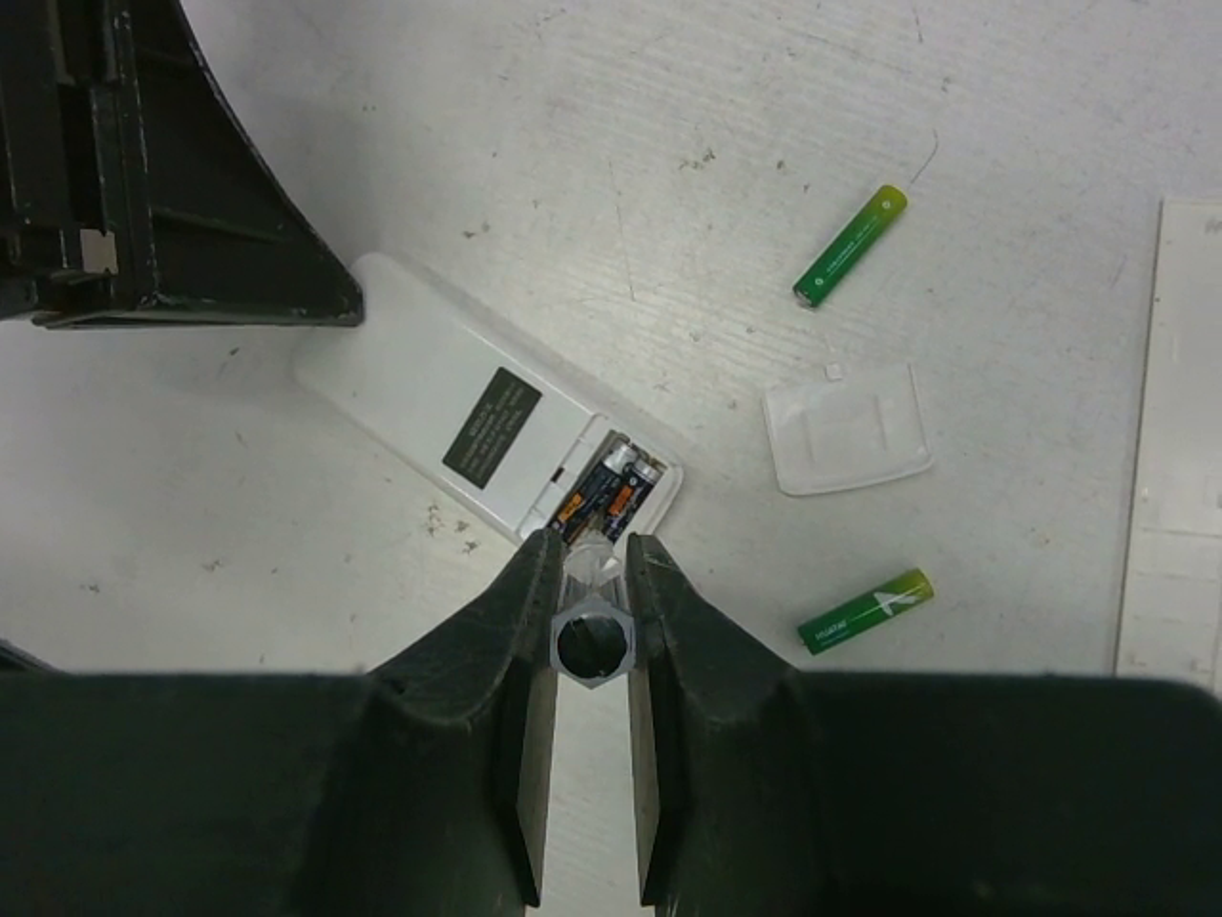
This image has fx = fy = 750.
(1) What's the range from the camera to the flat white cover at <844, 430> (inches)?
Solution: 9.5 inches
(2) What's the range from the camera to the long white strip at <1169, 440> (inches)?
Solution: 8.9 inches
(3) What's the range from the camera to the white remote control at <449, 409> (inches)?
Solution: 9.6 inches
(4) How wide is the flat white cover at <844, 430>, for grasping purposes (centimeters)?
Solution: 4.8 centimeters
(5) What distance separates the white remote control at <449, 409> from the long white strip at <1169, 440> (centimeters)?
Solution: 22.4 centimeters
